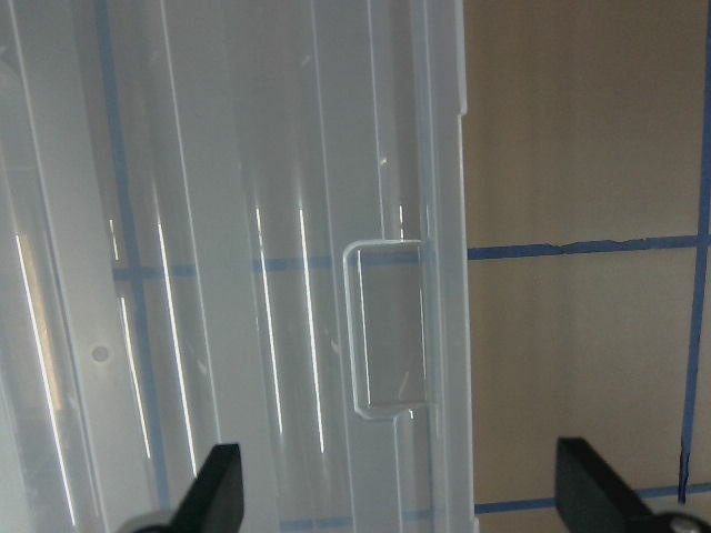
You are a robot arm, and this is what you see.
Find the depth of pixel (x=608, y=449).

47.2 cm

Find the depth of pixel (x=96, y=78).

38.4 cm

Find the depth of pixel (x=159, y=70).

38.6 cm

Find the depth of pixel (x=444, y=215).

22.4 cm

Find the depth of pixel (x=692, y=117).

42.0 cm

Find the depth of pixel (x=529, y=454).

46.8 cm

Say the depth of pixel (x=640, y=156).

42.3 cm

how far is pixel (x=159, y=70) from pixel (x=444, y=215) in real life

27.8 cm

